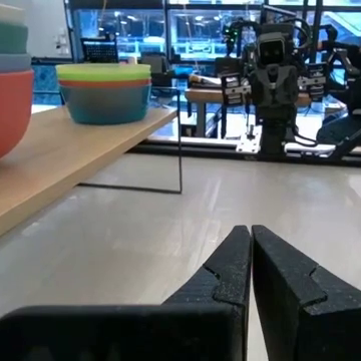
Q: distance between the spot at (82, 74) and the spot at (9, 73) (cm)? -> 16.2 centimetres.
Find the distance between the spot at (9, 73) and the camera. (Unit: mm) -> 238 millimetres.
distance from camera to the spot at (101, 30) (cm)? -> 416.8 centimetres.
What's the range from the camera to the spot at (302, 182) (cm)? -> 64.5 centimetres.
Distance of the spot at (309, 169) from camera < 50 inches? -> Yes.
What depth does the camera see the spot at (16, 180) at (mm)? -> 261 millimetres.
